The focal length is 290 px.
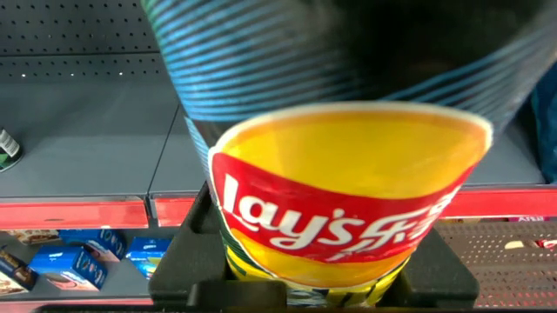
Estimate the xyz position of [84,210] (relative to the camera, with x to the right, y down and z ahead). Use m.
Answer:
(-0.268, 0.079, 0.400)

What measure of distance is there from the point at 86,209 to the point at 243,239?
1.389ft

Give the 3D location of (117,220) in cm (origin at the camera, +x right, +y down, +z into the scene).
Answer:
(-22.6, 9.4, 40.9)

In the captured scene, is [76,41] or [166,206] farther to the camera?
[76,41]

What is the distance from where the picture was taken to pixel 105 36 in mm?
532

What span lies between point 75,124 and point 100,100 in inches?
2.86

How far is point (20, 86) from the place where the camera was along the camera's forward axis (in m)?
0.588

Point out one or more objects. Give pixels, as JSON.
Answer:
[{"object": "chips tube", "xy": [349, 191]}]

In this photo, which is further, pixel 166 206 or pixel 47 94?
pixel 47 94

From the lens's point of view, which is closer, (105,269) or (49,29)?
(49,29)

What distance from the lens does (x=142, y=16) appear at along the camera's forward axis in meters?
0.505

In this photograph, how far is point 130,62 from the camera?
570mm

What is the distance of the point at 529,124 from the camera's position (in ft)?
1.595

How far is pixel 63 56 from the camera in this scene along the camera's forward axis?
0.557 metres

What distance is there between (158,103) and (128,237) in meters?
0.458

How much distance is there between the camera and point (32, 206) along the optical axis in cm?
39.1

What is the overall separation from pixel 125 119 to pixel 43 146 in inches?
5.10

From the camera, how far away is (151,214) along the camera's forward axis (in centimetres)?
40.4
